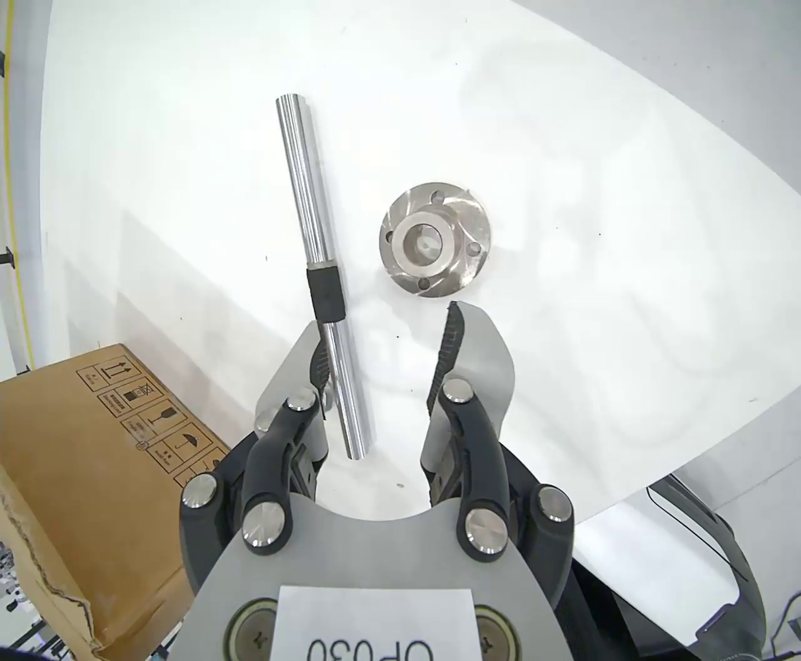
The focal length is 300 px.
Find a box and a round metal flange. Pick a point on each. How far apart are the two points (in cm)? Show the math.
Box: pixel (98, 448), depth ≈ 23.6 cm
Round metal flange: pixel (421, 251), depth ≈ 15.1 cm
Gap in the image plane ≈ 29.3 cm
Depth gap = 23.6 - 15.1 = 8.5 cm
Distance = √(gap in the image plane² + depth gap²) = √(29.3² + 8.5²) = 30.5 cm
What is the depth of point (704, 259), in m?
0.111
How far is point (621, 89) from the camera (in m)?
0.107
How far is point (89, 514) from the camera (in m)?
0.200
